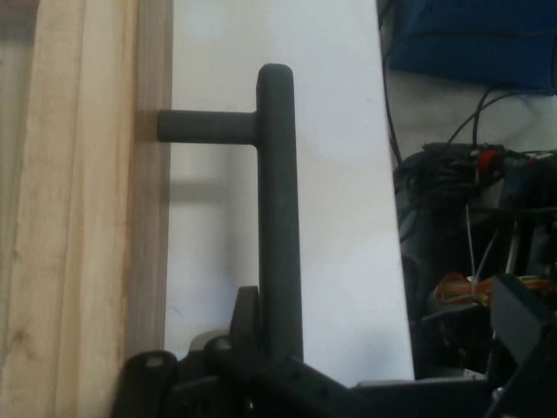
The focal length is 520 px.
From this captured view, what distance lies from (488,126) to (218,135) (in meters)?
0.895

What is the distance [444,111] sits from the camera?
0.961m

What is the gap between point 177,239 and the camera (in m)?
0.273

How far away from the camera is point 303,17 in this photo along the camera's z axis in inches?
12.38

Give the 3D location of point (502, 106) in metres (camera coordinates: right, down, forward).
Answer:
(0.413, -0.188, 0.981)

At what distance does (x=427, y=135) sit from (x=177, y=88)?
2.379 ft

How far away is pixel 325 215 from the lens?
0.932 ft

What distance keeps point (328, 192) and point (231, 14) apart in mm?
121

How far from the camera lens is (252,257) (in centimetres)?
27.4

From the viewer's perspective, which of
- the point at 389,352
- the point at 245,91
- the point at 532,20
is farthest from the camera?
the point at 532,20

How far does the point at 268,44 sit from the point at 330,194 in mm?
96

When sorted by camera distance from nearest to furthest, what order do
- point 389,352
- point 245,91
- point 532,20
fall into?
1. point 389,352
2. point 245,91
3. point 532,20

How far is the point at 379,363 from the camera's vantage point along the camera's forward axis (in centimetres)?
26.6

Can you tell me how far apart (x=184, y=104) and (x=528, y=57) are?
2.684 ft

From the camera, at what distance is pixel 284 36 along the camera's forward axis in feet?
1.018

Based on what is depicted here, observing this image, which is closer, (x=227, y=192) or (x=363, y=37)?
(x=227, y=192)

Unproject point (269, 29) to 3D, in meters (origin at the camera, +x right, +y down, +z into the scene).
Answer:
(-0.006, -0.105, 0.311)

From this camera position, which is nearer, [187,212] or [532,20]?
[187,212]

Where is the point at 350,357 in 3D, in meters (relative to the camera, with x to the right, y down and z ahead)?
(0.036, 0.075, 0.266)

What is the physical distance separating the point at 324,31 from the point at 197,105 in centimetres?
8.8

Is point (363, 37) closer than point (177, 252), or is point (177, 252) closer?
point (177, 252)

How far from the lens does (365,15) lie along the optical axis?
0.319 m

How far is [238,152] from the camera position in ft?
0.947
